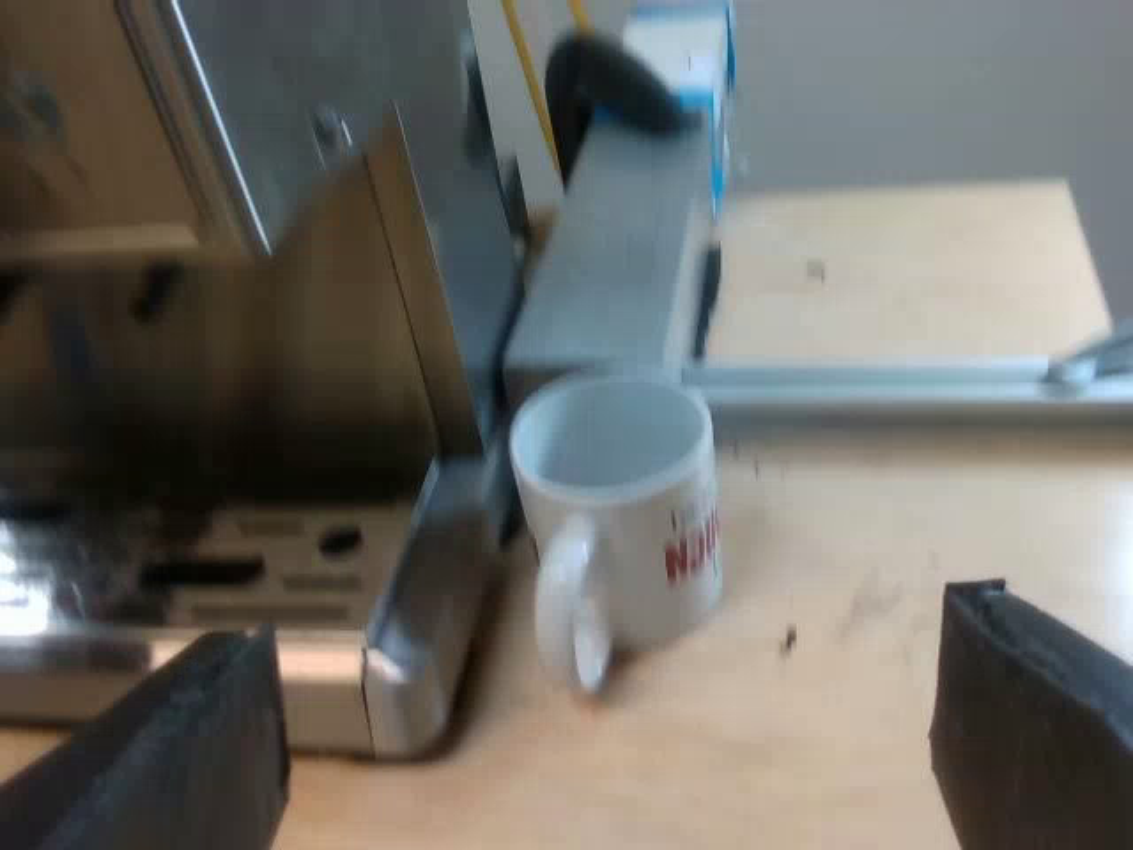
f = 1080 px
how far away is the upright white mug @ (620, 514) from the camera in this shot 39.7 cm
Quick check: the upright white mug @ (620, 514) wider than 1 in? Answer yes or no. yes
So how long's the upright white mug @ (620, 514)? 11.5 cm
